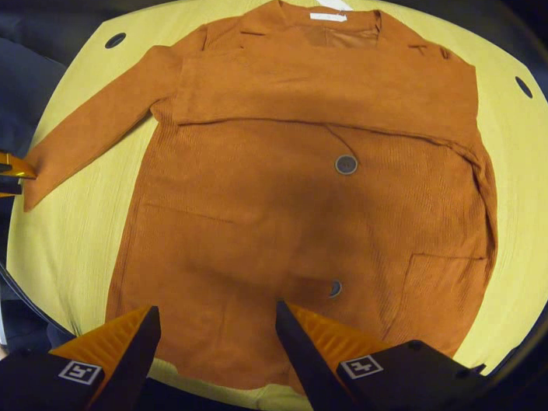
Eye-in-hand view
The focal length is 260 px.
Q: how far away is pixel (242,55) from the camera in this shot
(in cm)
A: ~26.5 cm
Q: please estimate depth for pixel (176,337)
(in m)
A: ~0.227 m
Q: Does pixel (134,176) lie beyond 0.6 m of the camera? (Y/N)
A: N
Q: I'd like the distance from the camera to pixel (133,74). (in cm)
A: ~28.8 cm
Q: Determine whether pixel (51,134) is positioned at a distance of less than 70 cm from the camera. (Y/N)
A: Y
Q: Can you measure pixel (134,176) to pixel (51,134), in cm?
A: ~25.6 cm
